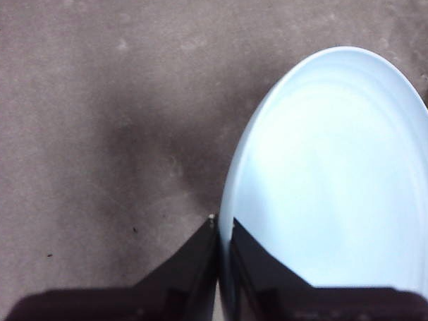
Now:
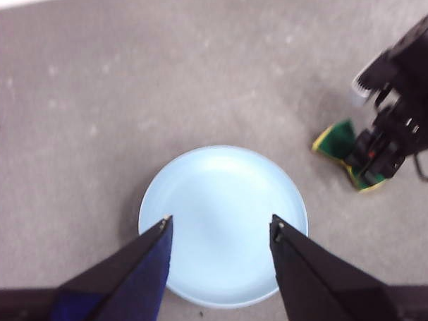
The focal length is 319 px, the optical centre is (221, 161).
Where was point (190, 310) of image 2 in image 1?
hidden
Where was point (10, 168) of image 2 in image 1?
[15, 88]
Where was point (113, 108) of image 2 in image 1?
[148, 16]
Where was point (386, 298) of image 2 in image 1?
on the gripper
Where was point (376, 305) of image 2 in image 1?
on the gripper
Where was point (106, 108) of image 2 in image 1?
[139, 16]
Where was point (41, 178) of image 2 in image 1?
[56, 105]
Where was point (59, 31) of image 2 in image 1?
out of view
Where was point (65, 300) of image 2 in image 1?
on the gripper
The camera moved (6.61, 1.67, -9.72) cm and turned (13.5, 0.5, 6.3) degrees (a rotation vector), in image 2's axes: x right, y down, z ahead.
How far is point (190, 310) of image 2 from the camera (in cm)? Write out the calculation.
Match in image 1: hidden, so can't triangulate
Depth by eye ≈ 35.4 cm
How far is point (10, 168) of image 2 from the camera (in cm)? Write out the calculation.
Match in image 1: (15, 88)
Lens distortion: small
Without the rotation = (15, 88) rotated by (-13.5, -0.5, -6.3) degrees = (12, 187)
Shift in y = 187 − 168 = 19 px
Pixels from centre = 187 − 161 = 26 px
Depth = (focal length × move down − pixels from centre × move ahead) ÷ shift = (319 × 1.67 − 26 × (-9.72)) ÷ 19 = (532.73 − (-252.72)) ÷ 19 = 785.45 ÷ 19 = 41.3 cm
